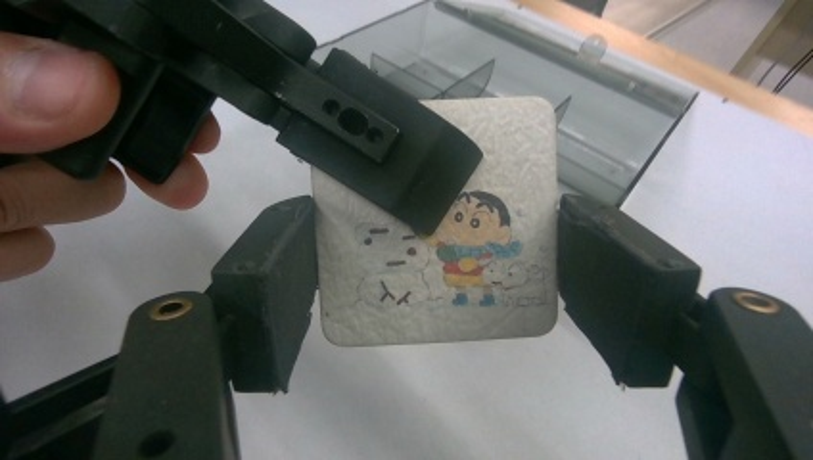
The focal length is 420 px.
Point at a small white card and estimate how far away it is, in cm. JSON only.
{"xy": [459, 284], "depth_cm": 8.7}
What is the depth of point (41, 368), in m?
0.156
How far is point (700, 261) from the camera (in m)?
0.220
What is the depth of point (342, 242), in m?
0.090
